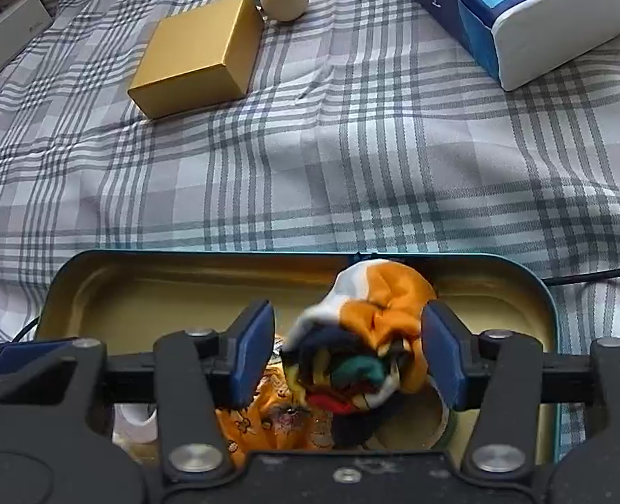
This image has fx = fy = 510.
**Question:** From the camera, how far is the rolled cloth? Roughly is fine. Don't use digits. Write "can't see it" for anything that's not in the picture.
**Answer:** one hundred seventy-five millimetres

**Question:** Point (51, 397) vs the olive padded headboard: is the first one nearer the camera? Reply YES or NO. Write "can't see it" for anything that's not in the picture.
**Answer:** can't see it

